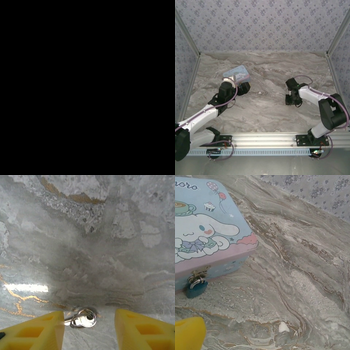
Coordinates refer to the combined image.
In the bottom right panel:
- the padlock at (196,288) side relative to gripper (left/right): left
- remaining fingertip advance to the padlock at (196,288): 0.096 meters
